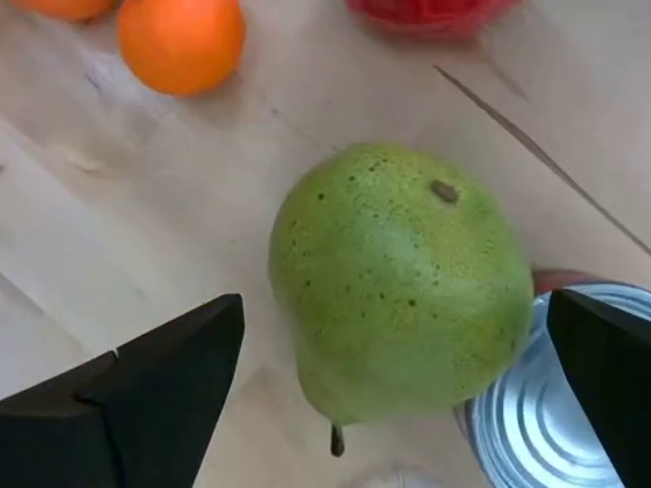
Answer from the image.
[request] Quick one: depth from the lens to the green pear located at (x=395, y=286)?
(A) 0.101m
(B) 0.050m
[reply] A
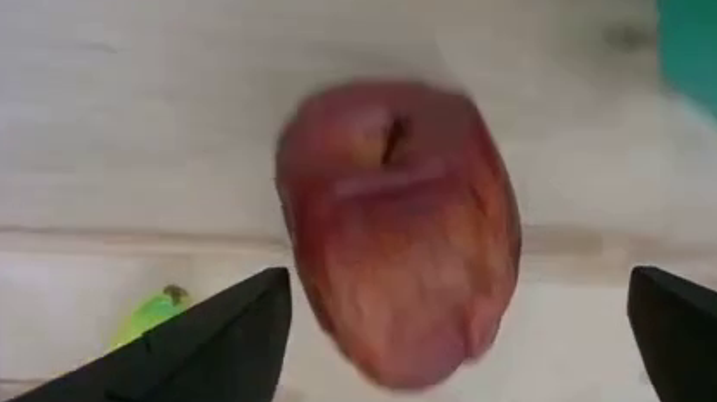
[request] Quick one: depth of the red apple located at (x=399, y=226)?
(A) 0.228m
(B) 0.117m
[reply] B
